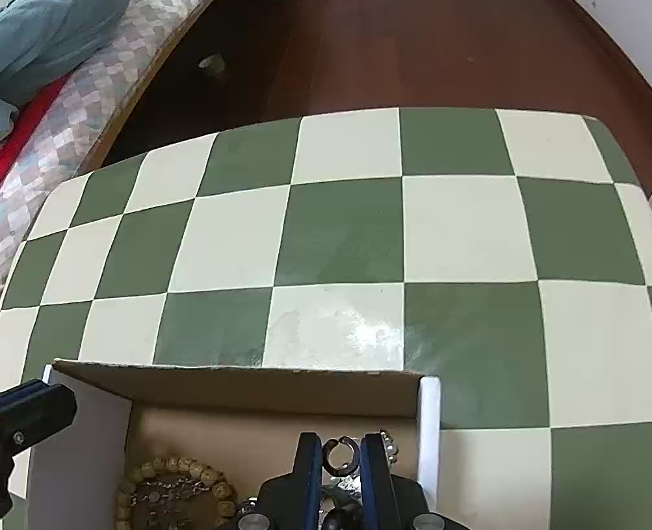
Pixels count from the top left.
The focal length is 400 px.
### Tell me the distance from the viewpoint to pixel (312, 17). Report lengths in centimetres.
143.4

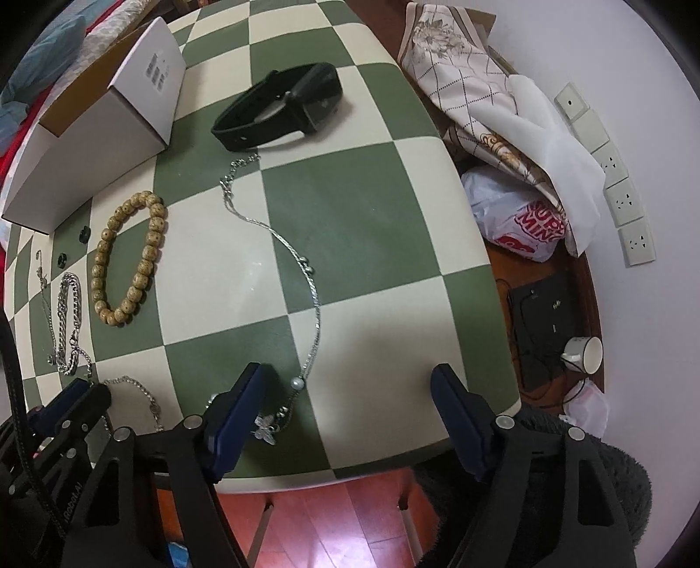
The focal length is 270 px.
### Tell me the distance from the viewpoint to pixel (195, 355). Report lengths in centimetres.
12.5

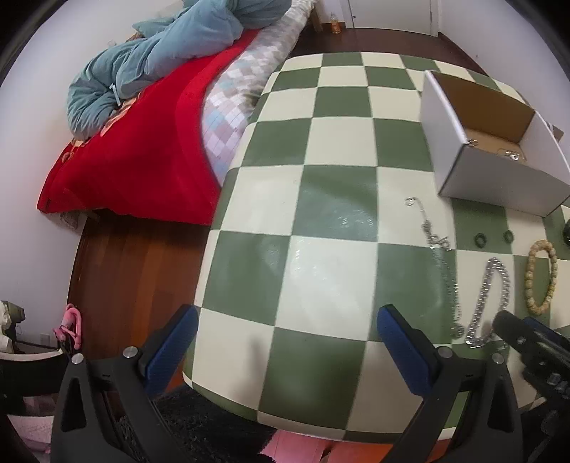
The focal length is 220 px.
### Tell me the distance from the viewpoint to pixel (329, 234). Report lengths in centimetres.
18.9

